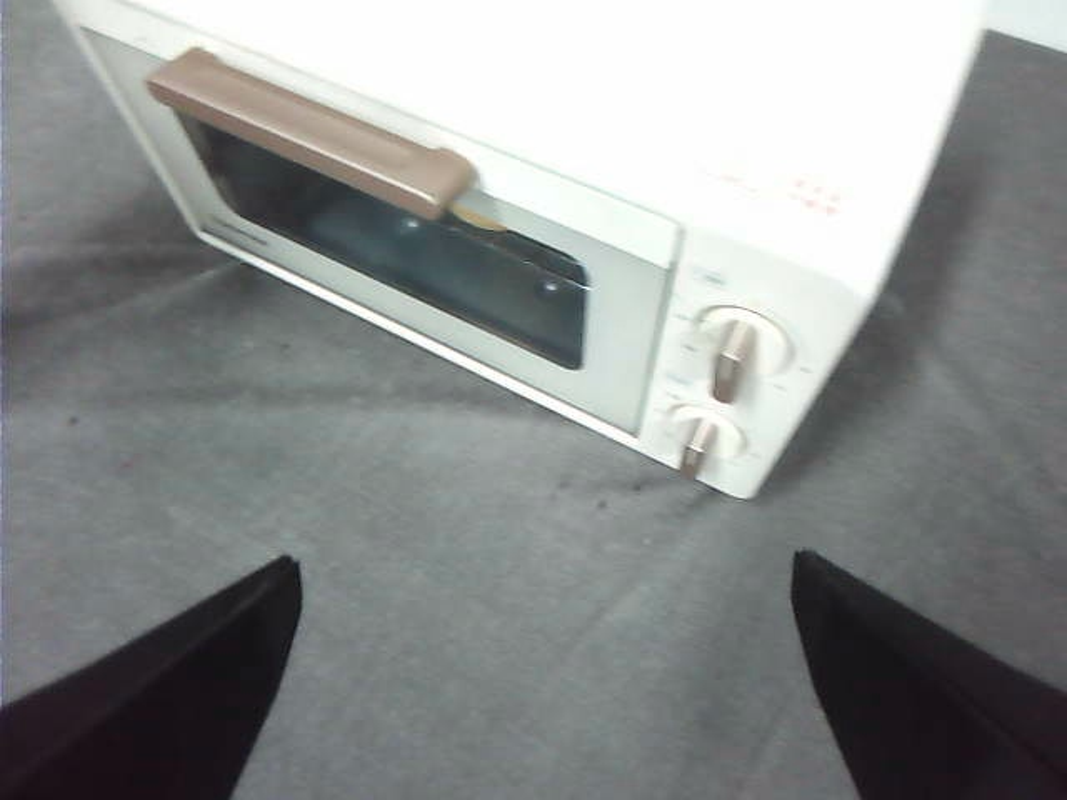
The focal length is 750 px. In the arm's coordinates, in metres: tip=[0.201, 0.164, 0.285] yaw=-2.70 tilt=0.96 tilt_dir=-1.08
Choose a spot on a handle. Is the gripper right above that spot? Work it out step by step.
Handle: at (420, 179)
Spot straight below the gripper: (581, 782)
Gap right in the picture ≈ -0.052 m
Gap up in the picture ≈ 0.171 m
Picture right, in the arm's axes = (cos(yaw), sin(yaw)) = (cos(-2.70), sin(-2.70)) = (-0.904, -0.427)
Picture up, in the arm's axes = (-sin(yaw), cos(yaw)) = (0.427, -0.904)
Move = gap right * picture right + gap up * picture up = -0.052 * (-0.904, -0.427) + 0.171 * (0.427, -0.904) = (0.120, -0.132) m
Goal = tip + move = (0.201, 0.164) + (0.120, -0.132) = (0.321, 0.032) m
Length of the move = sqrt(0.120^2 + (-0.132)^2) = 0.178 m
Lined up (within 0.02 m)? 0.178 >= 0.02, so no
